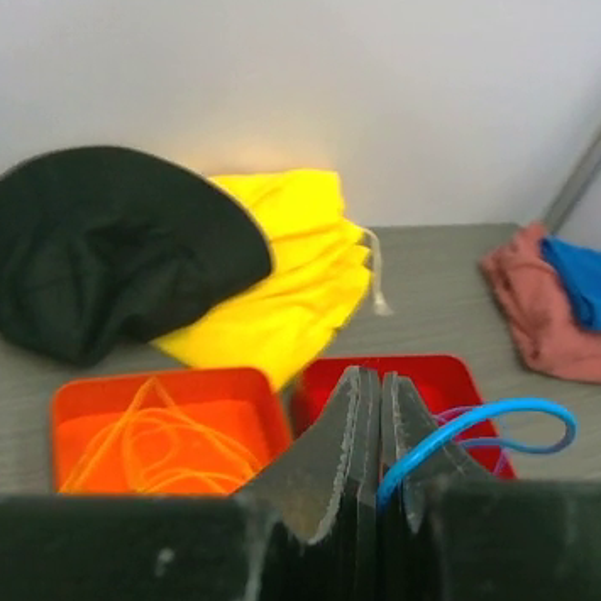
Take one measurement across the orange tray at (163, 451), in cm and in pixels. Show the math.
Actual span: about 19.8 cm
Edge pixels: (53, 430), (288, 430)
Span in pixels = 288 - 53 = 235 px
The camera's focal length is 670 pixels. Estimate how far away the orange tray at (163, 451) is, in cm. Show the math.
Depth = focal length * actual span / span in pixels = 670 * 19.8 / 235 = 56.5 cm
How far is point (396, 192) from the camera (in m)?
0.874
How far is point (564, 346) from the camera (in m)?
0.802
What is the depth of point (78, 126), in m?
0.627
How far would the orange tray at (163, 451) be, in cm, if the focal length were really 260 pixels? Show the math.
Depth = focal length * actual span / span in pixels = 260 * 19.8 / 235 = 21.9 cm
